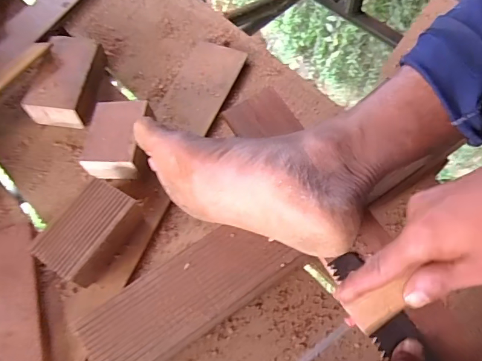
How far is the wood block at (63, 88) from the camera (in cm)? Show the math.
Edge pixels: (78, 36), (53, 126)
Physical span ≈ 12.4 cm
Apparent span = √((78 - 53)² + (126 - 36)²) = 93 px
Focal length ≈ 430 px
Depth = focal length · physical span / apparent span = 430 · 12.4 / 93 = 57.3 cm
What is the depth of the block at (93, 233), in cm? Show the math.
Edge pixels: (120, 190), (55, 273)
Physical span ≈ 11.7 cm
Apparent span = √((120 - 55)² + (273 - 190)²) = 105 px
Depth = focal length · physical span / apparent span = 430 · 11.7 / 105 = 47.9 cm
